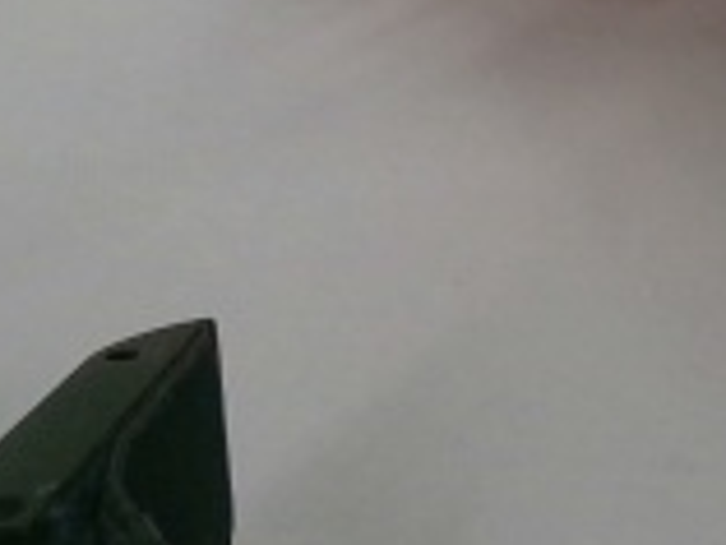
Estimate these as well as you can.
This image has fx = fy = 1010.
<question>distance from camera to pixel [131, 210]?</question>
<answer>8.2 inches</answer>
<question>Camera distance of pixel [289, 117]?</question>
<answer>9.2 inches</answer>
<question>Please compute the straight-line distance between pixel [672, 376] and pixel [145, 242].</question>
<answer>4.4 inches</answer>
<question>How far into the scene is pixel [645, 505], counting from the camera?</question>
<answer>7.4 inches</answer>
